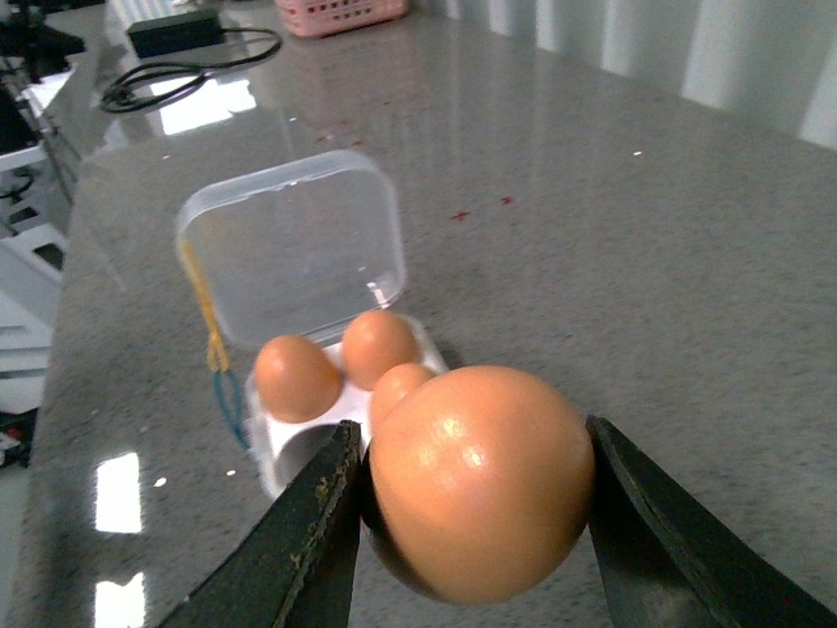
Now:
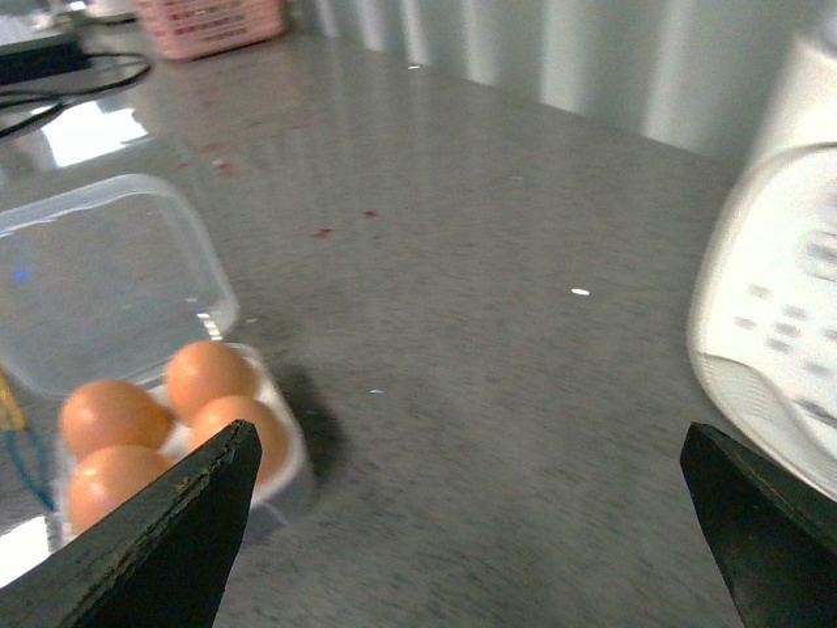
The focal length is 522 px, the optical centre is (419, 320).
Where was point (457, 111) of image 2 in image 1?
[589, 102]
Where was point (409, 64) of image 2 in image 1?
[536, 50]
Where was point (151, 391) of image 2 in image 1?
[325, 350]
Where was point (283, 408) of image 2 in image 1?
hidden
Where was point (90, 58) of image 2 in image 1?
[225, 33]
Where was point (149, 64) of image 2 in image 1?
[279, 41]
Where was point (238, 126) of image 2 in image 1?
[368, 104]
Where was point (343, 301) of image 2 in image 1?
[484, 284]
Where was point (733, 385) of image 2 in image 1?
out of view
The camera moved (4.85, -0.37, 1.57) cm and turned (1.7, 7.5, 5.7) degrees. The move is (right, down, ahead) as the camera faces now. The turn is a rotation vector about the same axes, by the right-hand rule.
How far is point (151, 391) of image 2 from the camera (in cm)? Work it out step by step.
In image 1: (325, 350)
Lens distortion: small
Corrected for the turn = (325, 350) rotated by (-1.7, -7.5, -5.7) degrees = (257, 380)
Parallax in x = 257 - 151 = 106 px
Pixels from centre = 257 - 419 = -162 px
Depth = (focal length * move right - pixels from centre * move ahead) / parallax = (522 * 4.85 - (-162) * 1.57) / 106 = (2531.7 - (-254.34)) / 106 = 2786.04 / 106 = 26.3 cm
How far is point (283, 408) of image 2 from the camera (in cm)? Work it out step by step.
In image 1: hidden, so can't triangulate
Estimated depth: about 24.3 cm
